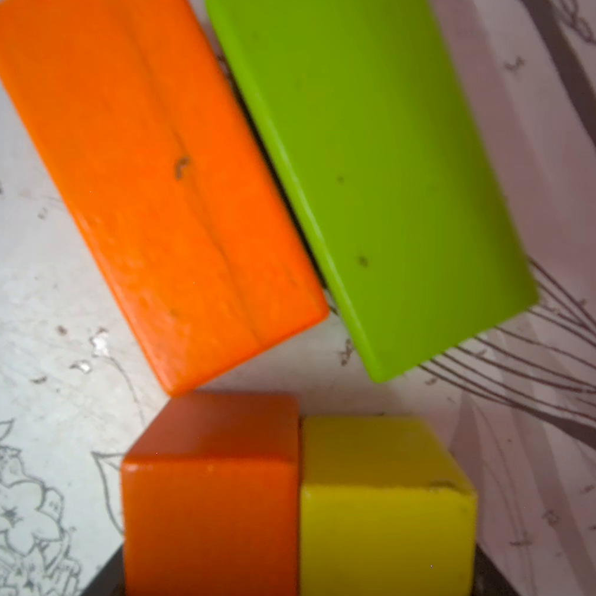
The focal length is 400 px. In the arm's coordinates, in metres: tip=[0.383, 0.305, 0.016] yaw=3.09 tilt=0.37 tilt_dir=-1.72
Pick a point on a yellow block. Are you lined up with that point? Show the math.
Yellow block: pixel (387, 502)
Spot straight below the gripper: (298, 534)
Offset right in the image ~ 0.013 m
Offset up in the image ~ 0.024 m
Image right, in the arm's axes = (cos(yaw), sin(yaw)) = (cos(3.09), sin(3.09)) = (-0.999, 0.052)
Image up, in the arm's axes = (-sin(yaw), cos(yaw)) = (-0.052, -0.999)
Move = offset right * image right + offset up * image up = 0.013 * (-0.999, 0.052) + 0.024 * (-0.052, -0.999) = (-0.014, -0.023) m
Goal = tip + move = (0.383, 0.305) + (-0.014, -0.023) = (0.369, 0.282) m
Length of the move = sqrt((-0.014)**2 + (-0.023)**2) = 0.027 m
Lined up (within 0.02 m)? 0.027 >= 0.02, so no
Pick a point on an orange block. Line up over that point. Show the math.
Orange block: pixel (95, 44)
Spot straight below the gripper: (298, 534)
Offset right in the image ~ -0.032 m
Offset up in the image ~ 0.088 m
Image right, in the arm's axes = (cos(yaw), sin(yaw)) = (cos(3.09), sin(3.09)) = (-0.999, 0.052)
Image up, in the arm's axes = (-sin(yaw), cos(yaw)) = (-0.052, -0.999)
Move = offset right * image right + offset up * image up = -0.032 * (-0.999, 0.052) + 0.088 * (-0.052, -0.999) = (0.027, -0.090) m
Goal = tip + move = (0.383, 0.305) + (0.027, -0.090) = (0.410, 0.215) m
Length of the move = sqrt(0.027**2 + (-0.090)**2) = 0.094 m
Lined up before the move (within 0.02 m)? 0.094 >= 0.02, so no
